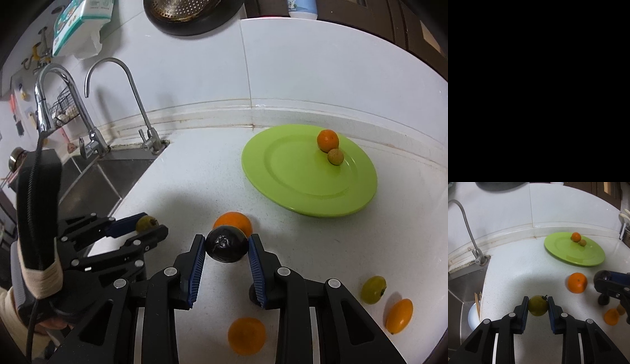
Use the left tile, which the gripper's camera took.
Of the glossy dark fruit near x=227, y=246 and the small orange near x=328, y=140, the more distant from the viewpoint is the small orange.
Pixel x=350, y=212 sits 15.8 centimeters from the camera.
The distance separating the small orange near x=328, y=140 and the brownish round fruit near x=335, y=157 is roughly 3.3 centimeters.
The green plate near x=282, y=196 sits 19.6 centimeters from the camera.
